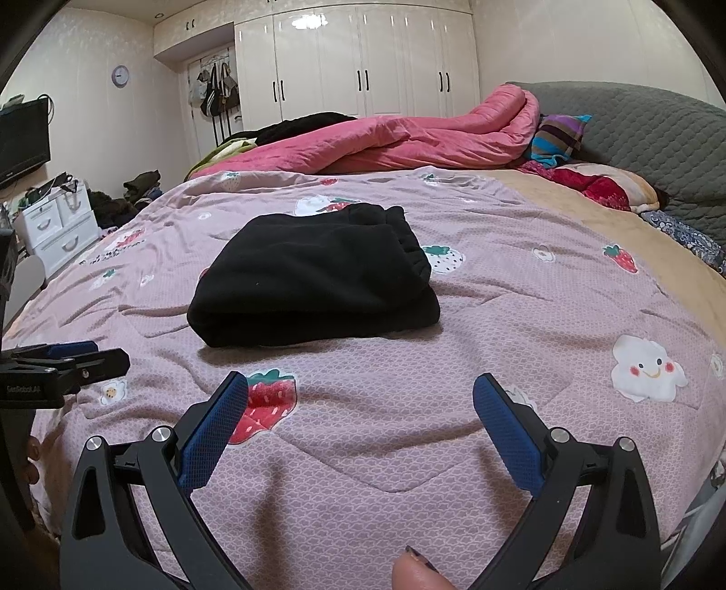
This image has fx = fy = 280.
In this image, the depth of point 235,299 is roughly 0.189 meters.
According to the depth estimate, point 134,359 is 0.187 meters from the camera.
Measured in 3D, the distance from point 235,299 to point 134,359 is 0.129 meters.
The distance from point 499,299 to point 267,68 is 2.885 meters.
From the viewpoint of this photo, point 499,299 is 0.234 meters away.
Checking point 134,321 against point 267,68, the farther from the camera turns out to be point 267,68.
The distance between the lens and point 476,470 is 0.107 meters.
